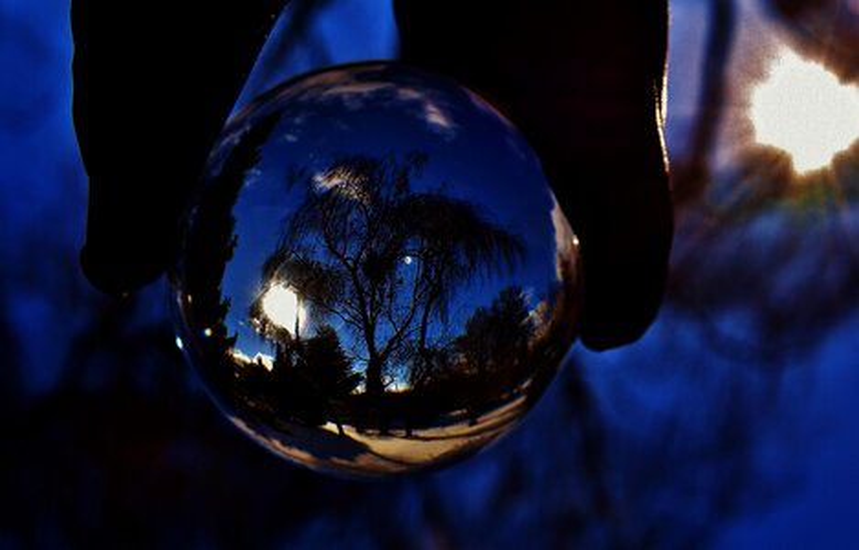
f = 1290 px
depth to the spot at pixel <555, 99> = 8.8 inches
the glass sphere z-depth = 7.1 inches
depth of the spot at pixel <319, 341> = 7.2 inches
estimated depth of the spot at pixel <493, 374> = 7.6 inches
the spot at pixel <250, 297> distance to camera = 7.2 inches
